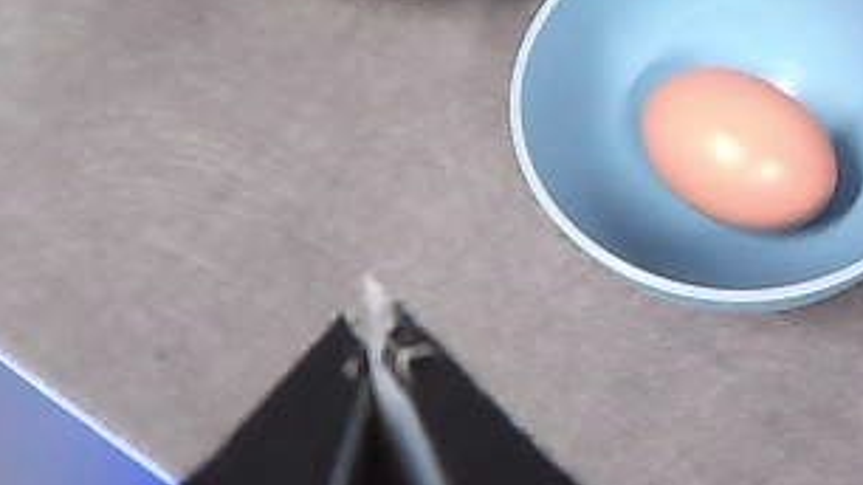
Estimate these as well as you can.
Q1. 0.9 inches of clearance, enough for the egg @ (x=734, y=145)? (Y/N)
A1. N.

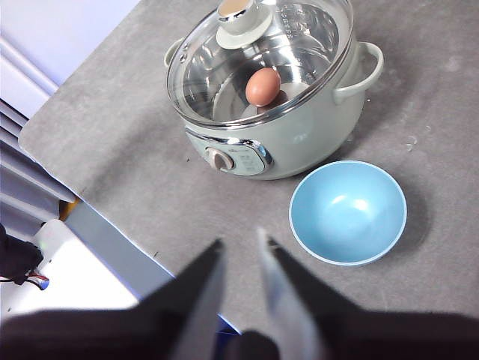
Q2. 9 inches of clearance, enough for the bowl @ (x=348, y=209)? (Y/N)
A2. Y.

